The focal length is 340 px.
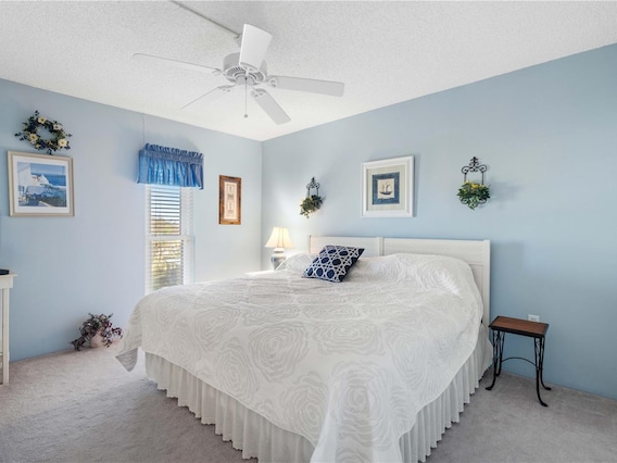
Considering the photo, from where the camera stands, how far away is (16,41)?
99.3 inches

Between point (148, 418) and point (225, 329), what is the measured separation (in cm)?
93

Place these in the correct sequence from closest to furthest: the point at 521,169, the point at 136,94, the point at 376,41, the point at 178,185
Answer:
the point at 376,41 < the point at 521,169 < the point at 136,94 < the point at 178,185

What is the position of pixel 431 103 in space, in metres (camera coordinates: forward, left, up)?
(3.48, -1.25, 1.29)

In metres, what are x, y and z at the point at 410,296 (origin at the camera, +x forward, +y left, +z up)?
(2.53, -0.75, -0.48)

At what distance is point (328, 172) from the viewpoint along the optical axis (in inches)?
176

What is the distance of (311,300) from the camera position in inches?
94.8

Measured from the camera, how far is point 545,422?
224 centimetres

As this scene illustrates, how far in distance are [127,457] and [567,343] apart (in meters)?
3.17

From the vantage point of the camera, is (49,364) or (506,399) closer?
(506,399)

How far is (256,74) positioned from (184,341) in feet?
5.92

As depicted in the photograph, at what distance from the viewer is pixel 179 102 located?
3720 millimetres

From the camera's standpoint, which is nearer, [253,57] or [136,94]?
[253,57]

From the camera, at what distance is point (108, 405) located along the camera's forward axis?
8.01 ft

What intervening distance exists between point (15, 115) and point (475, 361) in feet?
15.0

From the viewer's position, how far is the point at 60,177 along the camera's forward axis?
351cm

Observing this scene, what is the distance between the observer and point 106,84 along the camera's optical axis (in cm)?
325

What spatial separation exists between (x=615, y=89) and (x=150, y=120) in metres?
4.47

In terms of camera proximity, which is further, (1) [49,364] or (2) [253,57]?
(1) [49,364]

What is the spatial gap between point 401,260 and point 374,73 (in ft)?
5.50

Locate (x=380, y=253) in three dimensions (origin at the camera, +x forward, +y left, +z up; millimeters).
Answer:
(3798, -797, -246)

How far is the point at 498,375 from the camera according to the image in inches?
115

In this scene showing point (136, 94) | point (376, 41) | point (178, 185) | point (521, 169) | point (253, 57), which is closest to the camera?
point (253, 57)
